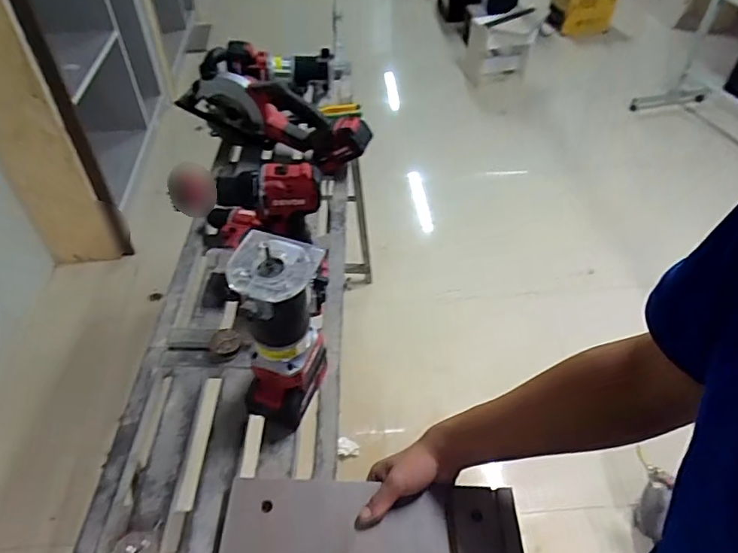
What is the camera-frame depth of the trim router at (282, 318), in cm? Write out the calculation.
Edge pixels: (276, 235), (276, 422)
True size across the view ≈ 23.7 cm
Apparent size = 422 - 235 = 187 px
Focal length ≈ 520 px
Depth = focal length × true size / apparent size = 520 × 23.7 / 187 = 65.9 cm
